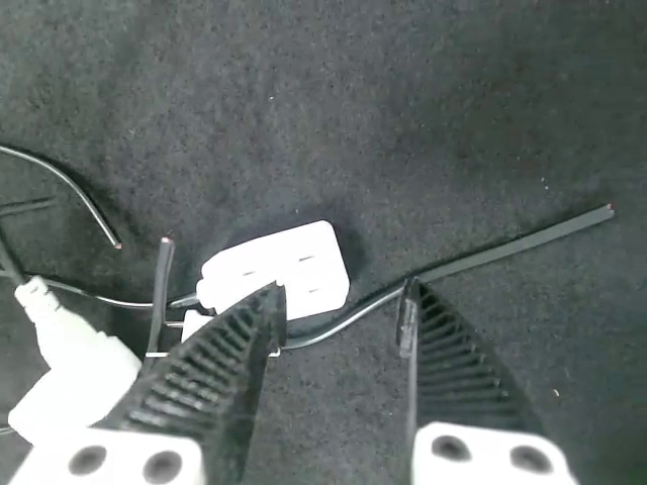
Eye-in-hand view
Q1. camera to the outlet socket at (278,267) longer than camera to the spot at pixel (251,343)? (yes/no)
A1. yes

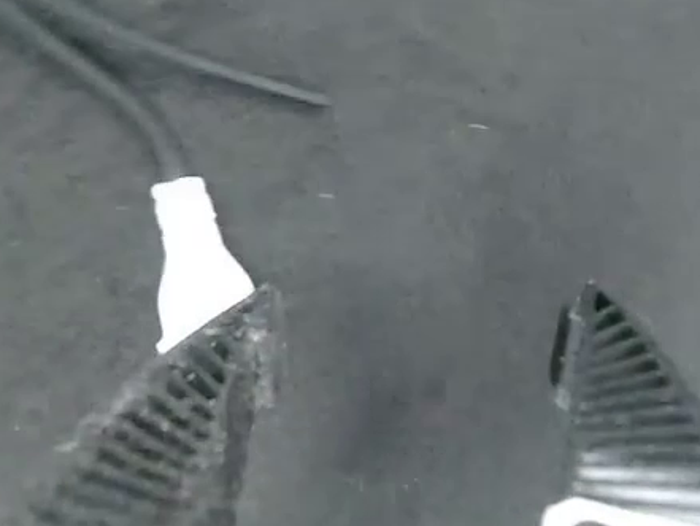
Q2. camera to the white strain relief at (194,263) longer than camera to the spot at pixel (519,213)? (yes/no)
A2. no

